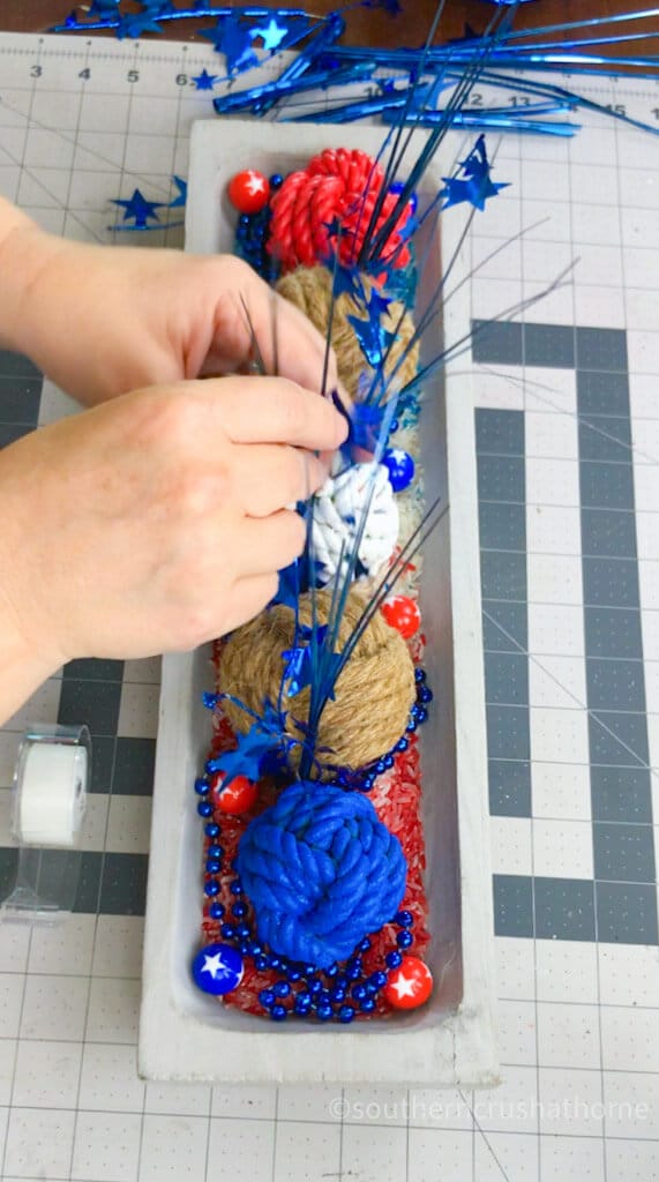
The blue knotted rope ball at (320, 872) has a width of 6.7 cm.
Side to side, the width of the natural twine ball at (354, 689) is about 7.9 cm.
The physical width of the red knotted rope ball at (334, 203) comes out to 6.3 cm.
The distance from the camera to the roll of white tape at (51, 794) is 65.3 cm.
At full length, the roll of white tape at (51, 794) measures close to 4.6 cm.
